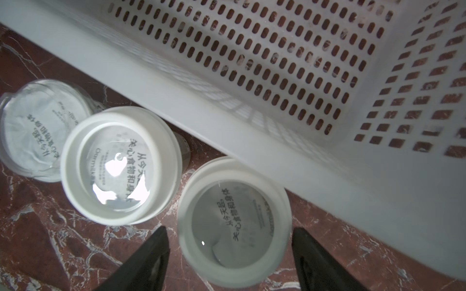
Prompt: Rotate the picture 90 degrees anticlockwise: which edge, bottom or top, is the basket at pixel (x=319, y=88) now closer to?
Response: top

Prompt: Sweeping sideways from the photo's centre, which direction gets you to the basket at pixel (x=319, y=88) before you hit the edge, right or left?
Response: right

